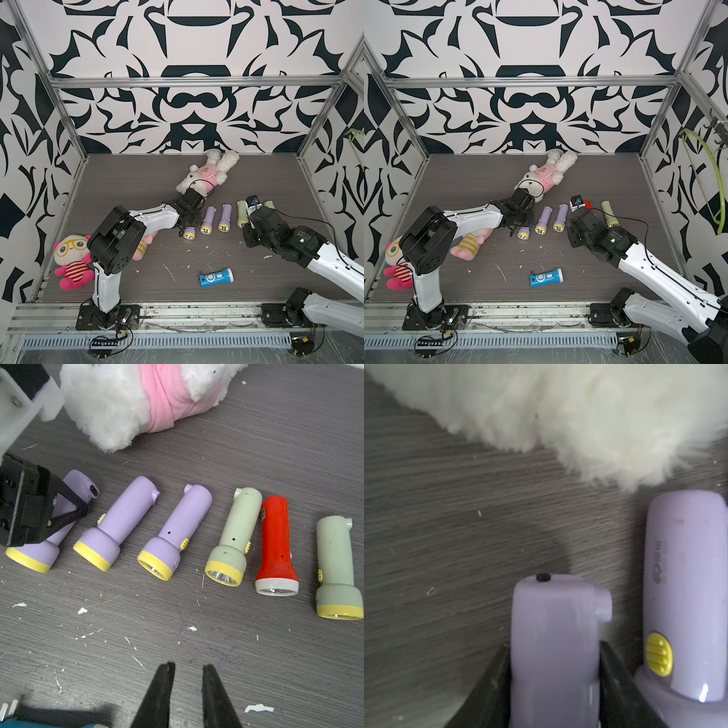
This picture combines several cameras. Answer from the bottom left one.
The displacement from the fingertips to the small dark port at (x=94, y=490) in the end-effector frame is 13.1 centimetres to the left, 3.3 centimetres up and 22.4 centimetres forward.
Along the tool axis, the purple flashlight at (x=31, y=556) sits beyond the tool tip by 14.7 centimetres.
The left/right displacement of the purple flashlight at (x=31, y=556) relative to the tool tip is 18.0 centimetres to the left.
